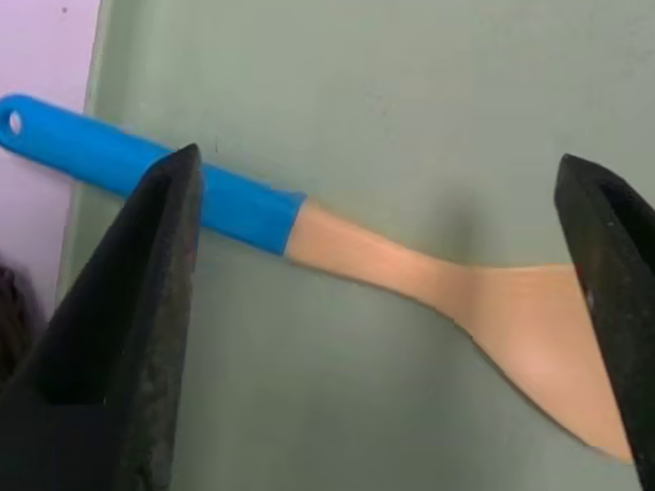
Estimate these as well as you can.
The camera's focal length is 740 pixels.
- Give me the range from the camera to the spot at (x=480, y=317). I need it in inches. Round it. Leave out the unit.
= 7
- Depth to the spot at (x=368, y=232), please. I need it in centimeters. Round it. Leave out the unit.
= 18
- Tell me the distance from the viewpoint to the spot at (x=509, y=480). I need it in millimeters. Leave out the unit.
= 184
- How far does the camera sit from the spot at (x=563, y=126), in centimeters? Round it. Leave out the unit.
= 16
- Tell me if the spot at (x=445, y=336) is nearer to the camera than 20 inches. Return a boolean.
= true
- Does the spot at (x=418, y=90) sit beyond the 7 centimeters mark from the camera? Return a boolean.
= true
